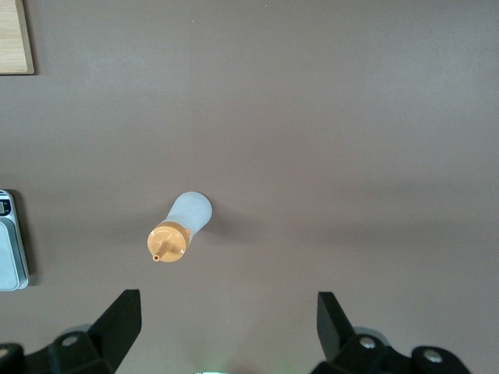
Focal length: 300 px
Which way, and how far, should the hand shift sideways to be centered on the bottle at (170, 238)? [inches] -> Left by 3.7 inches.
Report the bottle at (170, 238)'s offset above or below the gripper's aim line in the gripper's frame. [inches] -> Down by 1.3 inches.
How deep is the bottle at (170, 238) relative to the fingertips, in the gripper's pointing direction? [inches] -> About 9.2 inches.
